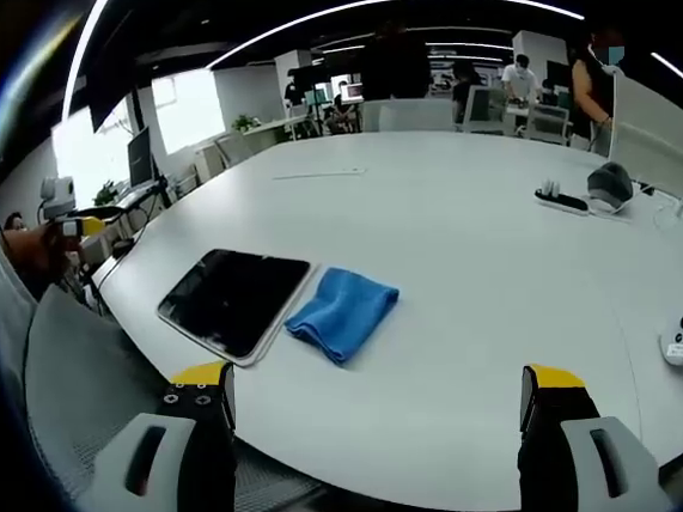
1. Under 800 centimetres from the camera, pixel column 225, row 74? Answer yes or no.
Yes
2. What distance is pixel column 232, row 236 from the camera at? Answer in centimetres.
45.5 centimetres
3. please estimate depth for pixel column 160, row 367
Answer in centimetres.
22.6 centimetres
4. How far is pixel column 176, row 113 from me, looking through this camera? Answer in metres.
3.546 metres
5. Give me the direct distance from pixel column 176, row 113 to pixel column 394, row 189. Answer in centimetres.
526.7 centimetres
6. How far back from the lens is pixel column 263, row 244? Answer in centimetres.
40.4 centimetres
